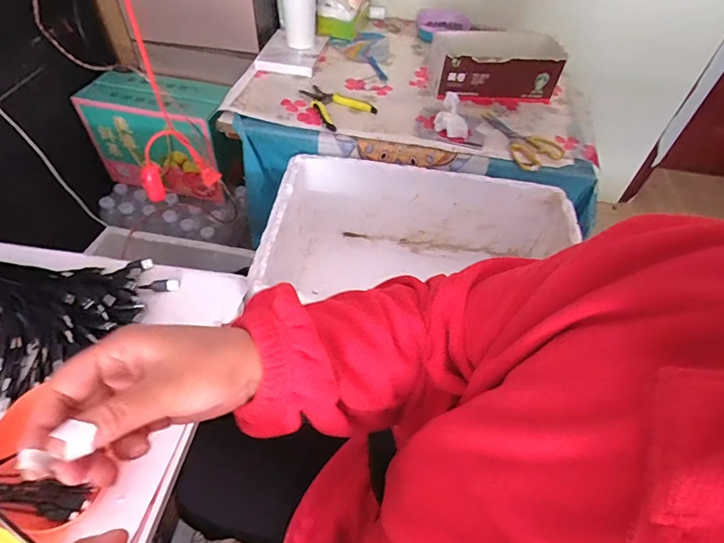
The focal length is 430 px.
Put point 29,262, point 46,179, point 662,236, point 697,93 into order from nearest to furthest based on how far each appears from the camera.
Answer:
point 662,236
point 29,262
point 46,179
point 697,93

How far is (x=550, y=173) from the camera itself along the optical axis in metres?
0.785

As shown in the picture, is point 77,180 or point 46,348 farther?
point 77,180

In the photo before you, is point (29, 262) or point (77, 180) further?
point (77, 180)

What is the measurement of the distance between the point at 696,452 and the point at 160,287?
0.580m

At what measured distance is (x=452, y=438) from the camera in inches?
11.38

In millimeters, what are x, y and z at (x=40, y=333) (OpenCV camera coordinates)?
(-382, 74, 512)

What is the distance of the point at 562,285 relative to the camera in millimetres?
262

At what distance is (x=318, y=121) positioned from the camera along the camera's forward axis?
0.826 metres

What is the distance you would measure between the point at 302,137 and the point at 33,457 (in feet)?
2.282

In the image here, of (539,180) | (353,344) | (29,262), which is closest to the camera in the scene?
(353,344)

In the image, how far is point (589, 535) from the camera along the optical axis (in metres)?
0.188

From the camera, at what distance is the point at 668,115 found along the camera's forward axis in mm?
1438

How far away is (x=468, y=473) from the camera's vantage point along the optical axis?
0.262 metres

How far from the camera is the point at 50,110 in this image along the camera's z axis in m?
0.954

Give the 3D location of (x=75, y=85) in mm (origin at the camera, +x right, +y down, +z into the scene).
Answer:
(-634, -411, 953)

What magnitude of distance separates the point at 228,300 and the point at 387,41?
795 millimetres

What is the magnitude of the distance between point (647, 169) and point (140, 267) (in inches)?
67.34

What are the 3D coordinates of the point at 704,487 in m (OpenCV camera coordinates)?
(0.124, 0.078, 0.157)

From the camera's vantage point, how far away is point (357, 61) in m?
1.004

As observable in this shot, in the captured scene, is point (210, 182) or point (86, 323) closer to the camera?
point (86, 323)

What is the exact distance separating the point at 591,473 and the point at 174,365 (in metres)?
0.227

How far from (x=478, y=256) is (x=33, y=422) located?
83.7 centimetres
